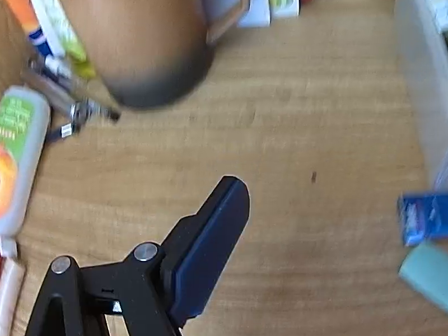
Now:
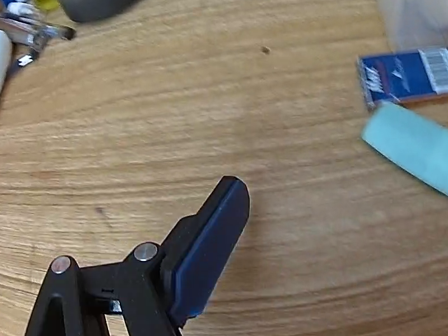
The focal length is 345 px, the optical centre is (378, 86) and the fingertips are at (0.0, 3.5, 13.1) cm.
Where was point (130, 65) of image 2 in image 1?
[179, 167]
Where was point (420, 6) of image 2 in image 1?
out of view
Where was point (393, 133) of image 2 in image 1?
[424, 270]
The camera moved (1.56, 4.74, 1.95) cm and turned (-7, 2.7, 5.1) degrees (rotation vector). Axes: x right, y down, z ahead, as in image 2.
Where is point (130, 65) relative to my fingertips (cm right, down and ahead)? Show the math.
Match in image 1: (179, 167)
Lens distortion: too large to triangulate
Estimated depth ≈ 15.0 cm
Right of the camera ≈ -13.3 cm
Down from the camera ≈ -1.1 cm
Offset = (right, down, depth) − fingertips = (-13.3, -1.1, 15.0) − (0.0, 3.5, 13.1) = (-13.3, -4.6, 1.9) cm
Between the fingers? no
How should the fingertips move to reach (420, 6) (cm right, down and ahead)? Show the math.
Match in image 1: out of view, so can't triangulate
Estimated depth ≈ 14.3 cm
Right of the camera = (x − centre x) × depth / focal length = (420 − 378) × 14.3 / 345 = 1.7 cm
Down from the camera = (y − centre y) × depth / focal length = (6 − 86) × 14.3 / 345 = -3.3 cm
Offset = (right, down, depth) − fingertips = (1.7, -3.3, 14.3) − (0.0, 3.5, 13.1) = (1.7, -6.8, 1.2) cm
Between the fingers? no
